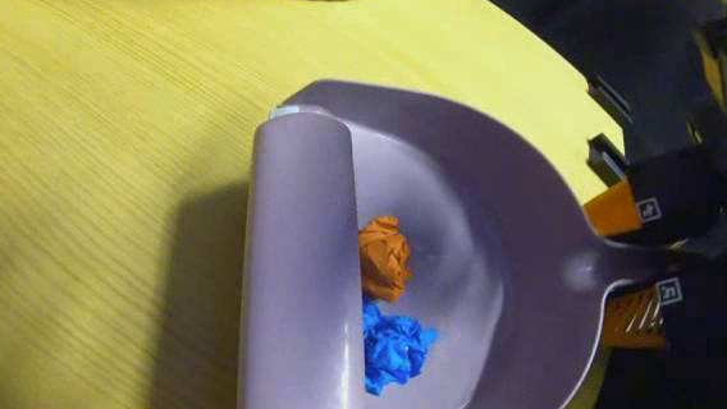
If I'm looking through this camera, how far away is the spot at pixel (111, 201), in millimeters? 164
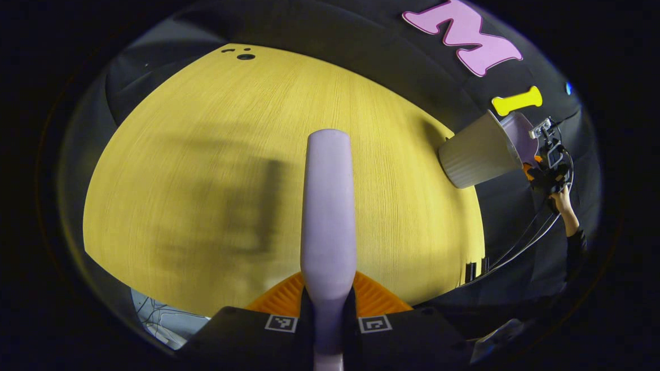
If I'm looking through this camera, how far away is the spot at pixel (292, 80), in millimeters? 370
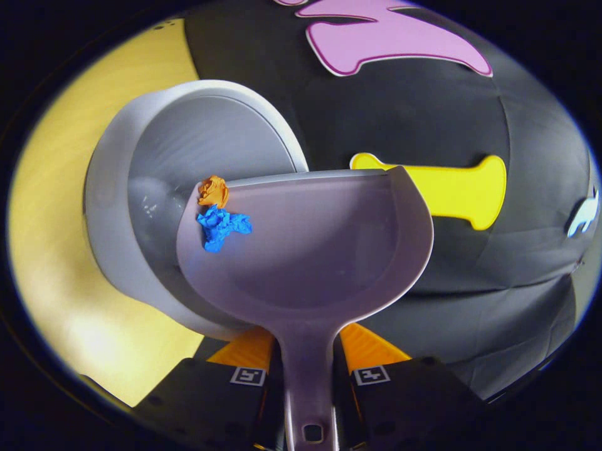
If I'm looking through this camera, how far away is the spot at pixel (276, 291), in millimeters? 146
